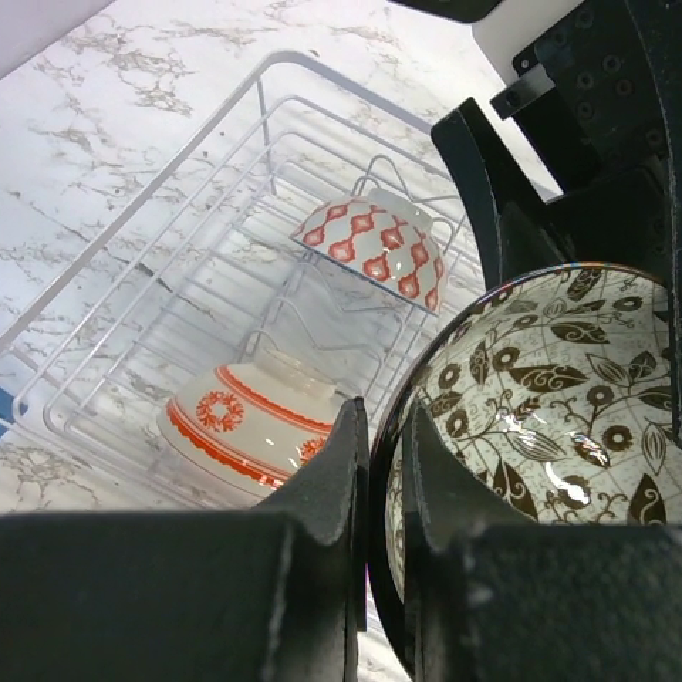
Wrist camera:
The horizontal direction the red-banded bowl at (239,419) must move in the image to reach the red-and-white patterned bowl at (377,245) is right.
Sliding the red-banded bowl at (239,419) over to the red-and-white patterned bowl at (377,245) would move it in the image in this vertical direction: up.
